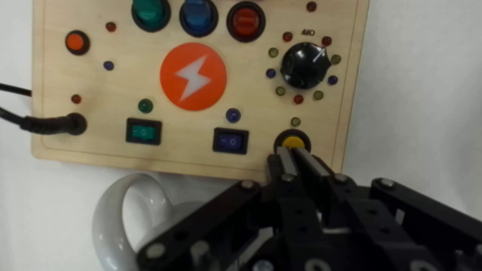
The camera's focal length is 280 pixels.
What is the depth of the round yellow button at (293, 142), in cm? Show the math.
Physical span ~ 1.3 cm
Opposite edges: (282, 142), (303, 142)
Span in the image = 303 - 282 = 21 px
Distance = focal length * physical span / span in the image = 280 * 1.3 / 21 = 17.3 cm
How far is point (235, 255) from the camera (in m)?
0.112
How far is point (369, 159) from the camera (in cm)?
19.7
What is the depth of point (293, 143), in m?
0.168
